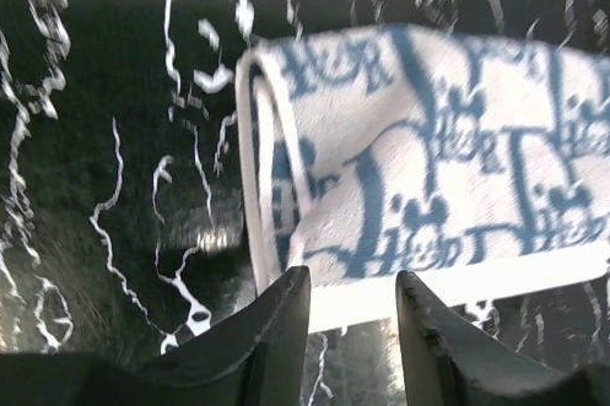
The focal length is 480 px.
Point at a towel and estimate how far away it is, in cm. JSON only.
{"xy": [475, 163], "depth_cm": 25.4}
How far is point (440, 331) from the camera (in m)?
0.094
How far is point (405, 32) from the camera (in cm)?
23.3
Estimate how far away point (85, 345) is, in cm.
19.2
